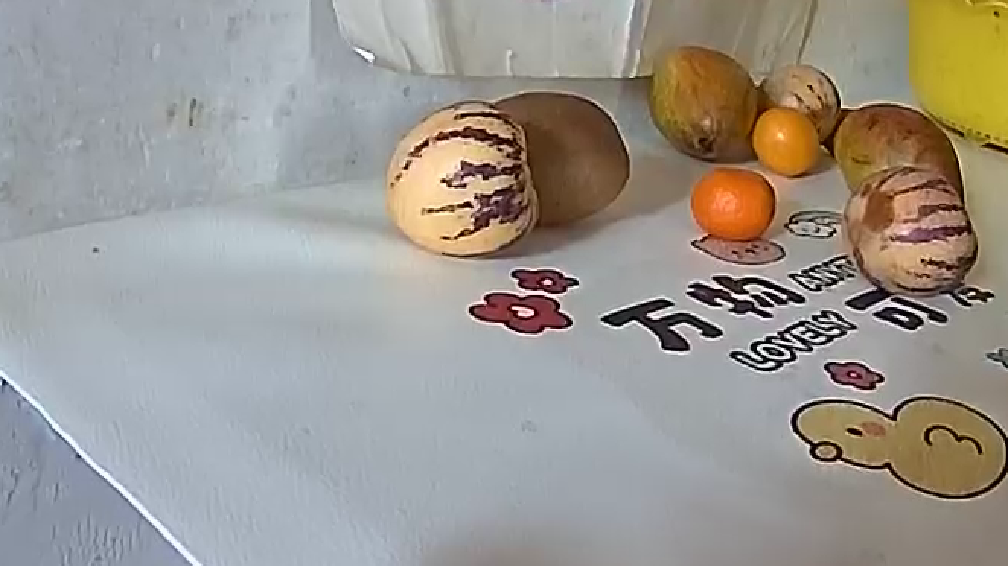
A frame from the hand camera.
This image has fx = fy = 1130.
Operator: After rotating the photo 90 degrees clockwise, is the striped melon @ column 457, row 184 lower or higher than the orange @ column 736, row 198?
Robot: higher
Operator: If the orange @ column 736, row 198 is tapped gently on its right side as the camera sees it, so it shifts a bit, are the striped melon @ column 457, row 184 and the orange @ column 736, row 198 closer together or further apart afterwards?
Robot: closer together
